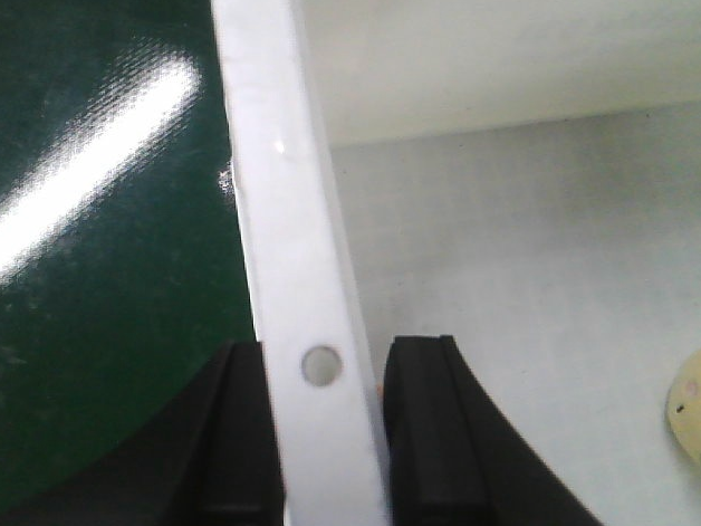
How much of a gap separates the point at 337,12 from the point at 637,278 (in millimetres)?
250

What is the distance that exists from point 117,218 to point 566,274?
0.263m

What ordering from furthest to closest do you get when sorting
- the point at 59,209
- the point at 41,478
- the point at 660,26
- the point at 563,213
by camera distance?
the point at 563,213
the point at 59,209
the point at 41,478
the point at 660,26

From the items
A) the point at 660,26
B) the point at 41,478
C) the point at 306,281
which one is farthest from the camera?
the point at 41,478

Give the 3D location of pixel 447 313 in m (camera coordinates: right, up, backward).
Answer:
(0.055, -0.029, -0.318)

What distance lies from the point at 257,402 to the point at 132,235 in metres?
0.249

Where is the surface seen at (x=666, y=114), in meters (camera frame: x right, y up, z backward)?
(0.205, 0.097, -0.363)

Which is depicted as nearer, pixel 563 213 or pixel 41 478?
pixel 41 478

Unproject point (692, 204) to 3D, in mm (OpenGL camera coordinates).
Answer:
(216, 37, -356)

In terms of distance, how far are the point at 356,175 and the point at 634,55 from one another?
155 mm

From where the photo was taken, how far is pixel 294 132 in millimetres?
96

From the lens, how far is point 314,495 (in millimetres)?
80

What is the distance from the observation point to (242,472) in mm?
80

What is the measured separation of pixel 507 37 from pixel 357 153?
0.111 metres

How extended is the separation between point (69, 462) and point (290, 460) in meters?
0.252

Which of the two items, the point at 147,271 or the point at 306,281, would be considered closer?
the point at 306,281

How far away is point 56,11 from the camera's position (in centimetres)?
33.4

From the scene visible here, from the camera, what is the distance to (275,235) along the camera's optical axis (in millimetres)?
91

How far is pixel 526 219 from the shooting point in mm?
334

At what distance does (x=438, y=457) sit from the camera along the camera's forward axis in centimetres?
7.9

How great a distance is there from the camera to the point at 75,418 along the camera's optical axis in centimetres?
28.7

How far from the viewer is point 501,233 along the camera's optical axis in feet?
1.079
